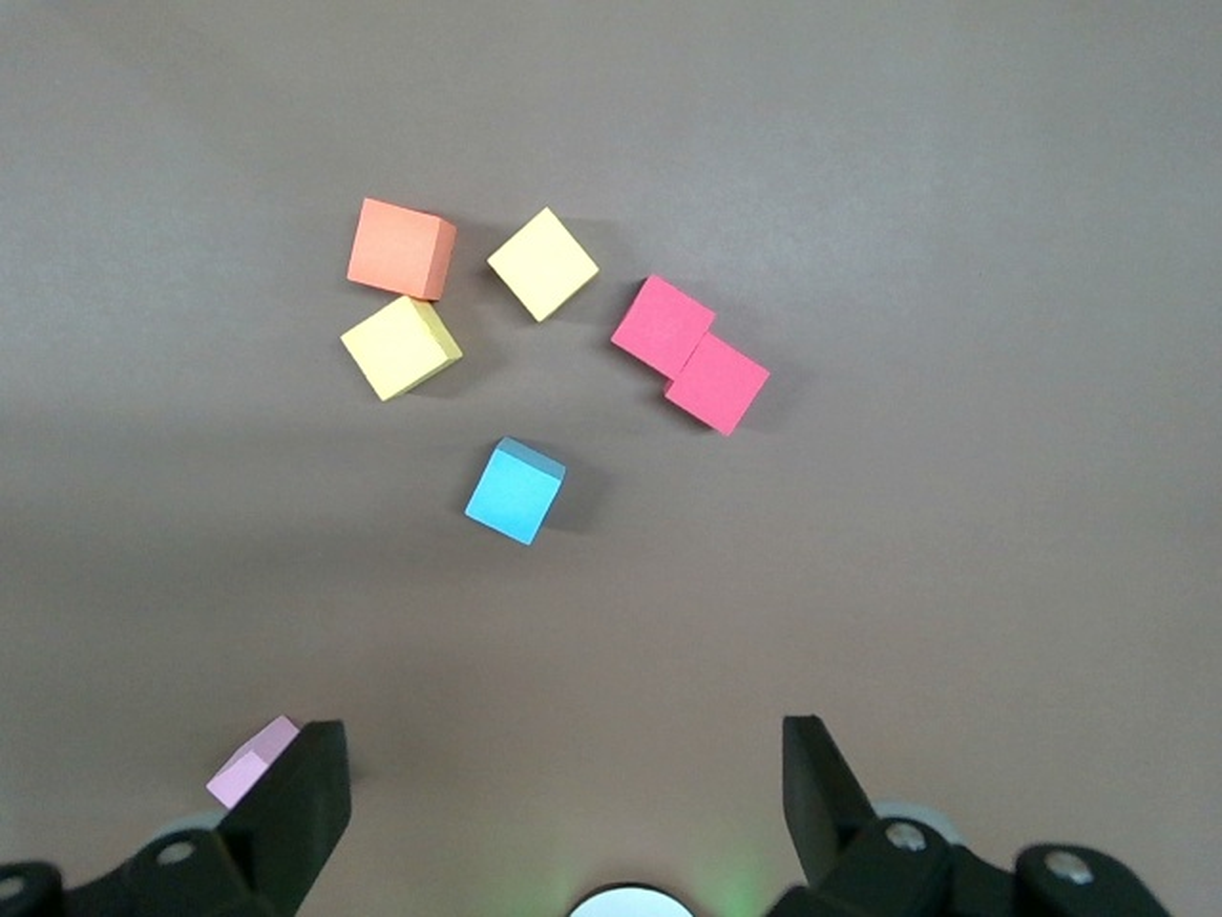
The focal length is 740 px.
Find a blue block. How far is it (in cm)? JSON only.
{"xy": [518, 490], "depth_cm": 58.9}
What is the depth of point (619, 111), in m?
0.589
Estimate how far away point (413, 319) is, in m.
0.567
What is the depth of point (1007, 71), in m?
0.576
